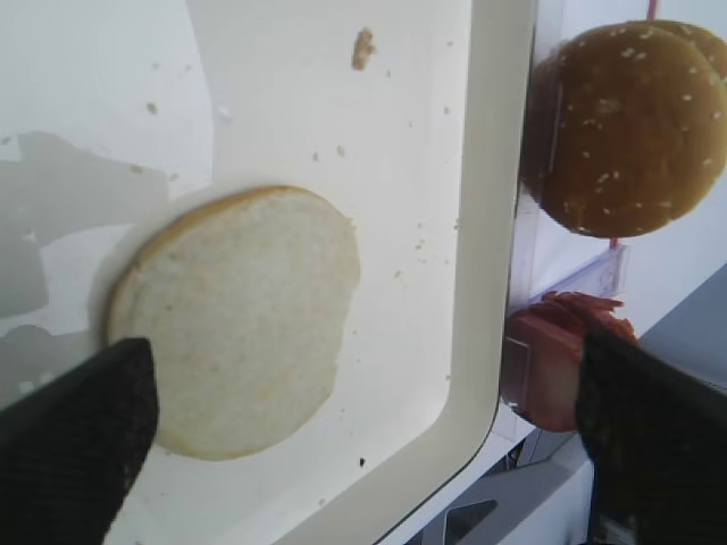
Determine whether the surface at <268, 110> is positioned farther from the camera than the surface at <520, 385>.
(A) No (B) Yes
A
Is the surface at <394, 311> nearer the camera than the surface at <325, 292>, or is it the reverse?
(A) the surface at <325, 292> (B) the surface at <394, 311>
A
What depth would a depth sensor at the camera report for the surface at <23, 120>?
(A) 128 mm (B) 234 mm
A
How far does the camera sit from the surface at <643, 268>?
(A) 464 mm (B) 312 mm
A
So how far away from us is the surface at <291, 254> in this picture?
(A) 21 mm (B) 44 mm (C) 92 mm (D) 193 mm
D
